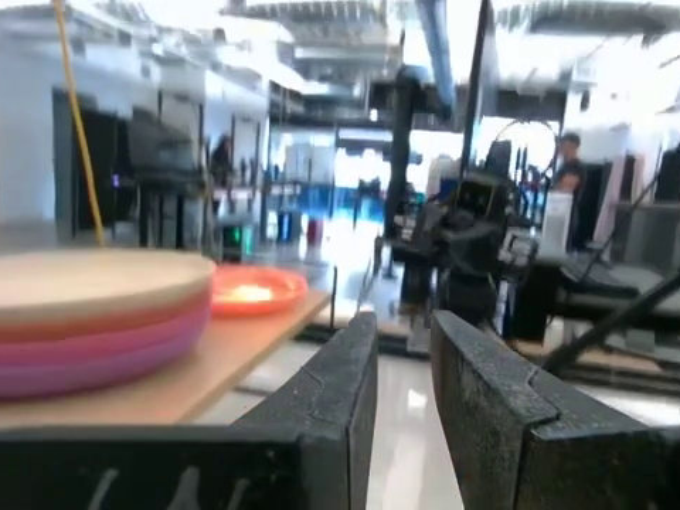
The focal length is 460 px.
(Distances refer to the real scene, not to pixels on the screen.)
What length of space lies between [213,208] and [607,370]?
384.7cm

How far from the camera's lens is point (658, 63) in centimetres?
356.2

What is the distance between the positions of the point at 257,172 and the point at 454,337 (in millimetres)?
4676

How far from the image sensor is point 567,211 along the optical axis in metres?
3.046

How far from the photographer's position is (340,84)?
4.533 meters

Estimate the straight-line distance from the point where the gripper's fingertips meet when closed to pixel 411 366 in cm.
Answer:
63.1

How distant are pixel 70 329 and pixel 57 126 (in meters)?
5.647

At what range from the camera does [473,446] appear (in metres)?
0.075

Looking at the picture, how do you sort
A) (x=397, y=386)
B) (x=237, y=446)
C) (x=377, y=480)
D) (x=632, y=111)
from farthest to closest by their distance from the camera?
1. (x=632, y=111)
2. (x=397, y=386)
3. (x=377, y=480)
4. (x=237, y=446)

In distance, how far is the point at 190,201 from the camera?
404.0cm

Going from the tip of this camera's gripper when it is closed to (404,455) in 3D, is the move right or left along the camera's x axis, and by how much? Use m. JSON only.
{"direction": "right", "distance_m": 0.052}

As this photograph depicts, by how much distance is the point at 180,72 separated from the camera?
461.0 cm

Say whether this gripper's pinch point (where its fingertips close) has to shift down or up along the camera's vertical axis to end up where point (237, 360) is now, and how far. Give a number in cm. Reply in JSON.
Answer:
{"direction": "down", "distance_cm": 5.6}

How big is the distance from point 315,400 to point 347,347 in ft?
0.066

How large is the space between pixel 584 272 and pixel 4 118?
556.0cm

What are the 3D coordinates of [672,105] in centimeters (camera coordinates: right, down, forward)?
(266.9, -120.1, 352.8)

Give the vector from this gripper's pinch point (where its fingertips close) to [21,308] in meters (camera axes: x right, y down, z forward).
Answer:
(-0.168, 0.005, 0.117)

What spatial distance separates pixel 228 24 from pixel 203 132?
41.81 inches

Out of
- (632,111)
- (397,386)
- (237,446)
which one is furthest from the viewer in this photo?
(632,111)

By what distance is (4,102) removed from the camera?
473.2 cm

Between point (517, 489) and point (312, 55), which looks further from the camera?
point (312, 55)

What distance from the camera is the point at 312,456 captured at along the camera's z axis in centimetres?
3.8

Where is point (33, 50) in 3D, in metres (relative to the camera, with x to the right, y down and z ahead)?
(-3.126, -2.090, 4.828)

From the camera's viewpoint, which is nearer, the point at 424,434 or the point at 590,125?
the point at 424,434

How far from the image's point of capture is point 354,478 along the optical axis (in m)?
0.065

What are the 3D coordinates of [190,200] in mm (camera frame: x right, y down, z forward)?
(-1286, -470, 4037)

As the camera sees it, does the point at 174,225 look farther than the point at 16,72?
No
